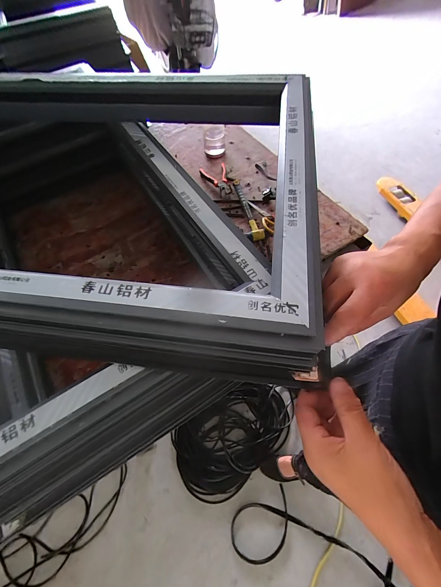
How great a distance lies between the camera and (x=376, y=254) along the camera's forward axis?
11.27 inches

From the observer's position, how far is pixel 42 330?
0.959ft

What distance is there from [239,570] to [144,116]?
1504 millimetres

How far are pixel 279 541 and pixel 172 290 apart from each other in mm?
1259

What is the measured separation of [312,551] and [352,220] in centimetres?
122.3

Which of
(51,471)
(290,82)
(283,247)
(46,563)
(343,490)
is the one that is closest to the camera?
(343,490)

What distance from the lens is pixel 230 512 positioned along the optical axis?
41.72 inches

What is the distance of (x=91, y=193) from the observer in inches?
37.81

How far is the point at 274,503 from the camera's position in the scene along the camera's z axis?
1066 mm

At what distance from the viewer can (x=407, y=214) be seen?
5.580ft

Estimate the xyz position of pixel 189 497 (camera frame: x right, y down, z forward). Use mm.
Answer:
(-130, 859, 1092)

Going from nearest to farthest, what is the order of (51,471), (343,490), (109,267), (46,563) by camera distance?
(343,490) < (51,471) < (109,267) < (46,563)

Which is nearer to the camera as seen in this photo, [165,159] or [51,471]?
[51,471]

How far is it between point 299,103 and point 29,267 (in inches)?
29.24

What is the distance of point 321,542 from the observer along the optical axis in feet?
3.27

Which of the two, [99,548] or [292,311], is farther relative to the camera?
[99,548]

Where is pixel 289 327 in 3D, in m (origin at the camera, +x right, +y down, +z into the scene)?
(0.061, 0.030, 0.231)

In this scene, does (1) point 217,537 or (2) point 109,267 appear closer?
(2) point 109,267

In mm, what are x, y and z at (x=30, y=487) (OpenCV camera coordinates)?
(-228, 234, 312)

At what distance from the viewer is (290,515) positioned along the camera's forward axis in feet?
3.43

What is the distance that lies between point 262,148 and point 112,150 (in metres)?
0.56

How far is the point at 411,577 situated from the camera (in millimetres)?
185

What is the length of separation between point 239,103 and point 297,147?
0.22m
